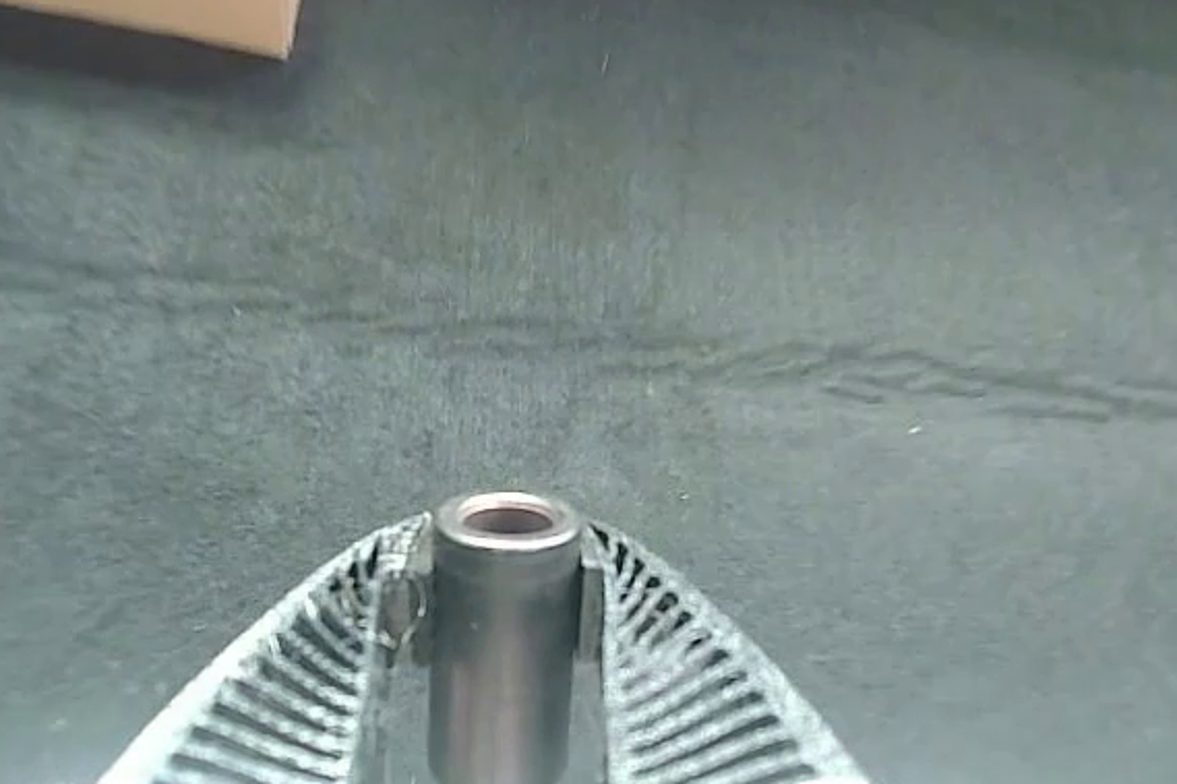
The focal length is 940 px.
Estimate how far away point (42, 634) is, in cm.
19.2
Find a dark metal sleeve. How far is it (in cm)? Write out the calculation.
Pixel: (497, 638)
Edge pixels: (428, 642), (579, 653)
Size in the image = √((579 - 428)² + (653 - 642)²) = 151 px
Actual size ≈ 1.9 cm
Depth = focal length × actual size / size in the image = 940 × 1.9 / 151 = 11.8 cm
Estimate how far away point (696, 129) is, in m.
0.295
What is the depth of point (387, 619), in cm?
10.9
